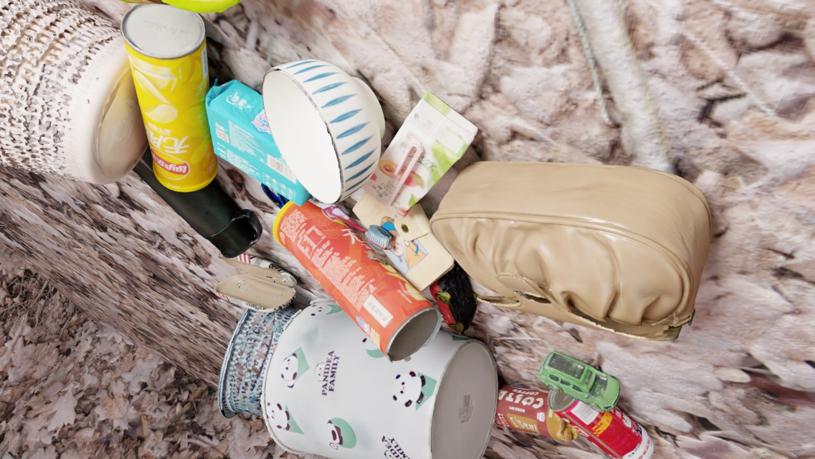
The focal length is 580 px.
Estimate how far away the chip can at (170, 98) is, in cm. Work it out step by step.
Edge pixels: (160, 4), (178, 192)
Real size across the line of sight ≈ 19.1 cm
Size in the image = √((178 − 160)² + (192 − 4)²) = 189 px
Distance = focal length × real size ÷ size in the image = 580 × 19.1 ÷ 189 = 58.6 cm
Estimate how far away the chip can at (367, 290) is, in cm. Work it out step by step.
Edge pixels: (284, 205), (424, 344)
Real size across the line of sight ≈ 20.9 cm
Size in the image = √((424 − 284)² + (344 − 205)²) = 197 px
Distance = focal length × real size ÷ size in the image = 580 × 20.9 ÷ 197 = 61.5 cm
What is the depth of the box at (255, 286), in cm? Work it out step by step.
Edge pixels: (219, 257), (296, 282)
Real size across the line of sight ≈ 13.1 cm
Size in the image = √((296 − 219)² + (282 − 257)²) = 81 px
Distance = focal length × real size ÷ size in the image = 580 × 13.1 ÷ 81 = 93.8 cm
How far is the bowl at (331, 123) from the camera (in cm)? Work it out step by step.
Edge pixels: (323, 60), (324, 203)
Real size across the line of sight ≈ 11.6 cm
Size in the image = √((324 − 323)² + (203 − 60)²) = 143 px
Distance = focal length × real size ÷ size in the image = 580 × 11.6 ÷ 143 = 47.0 cm
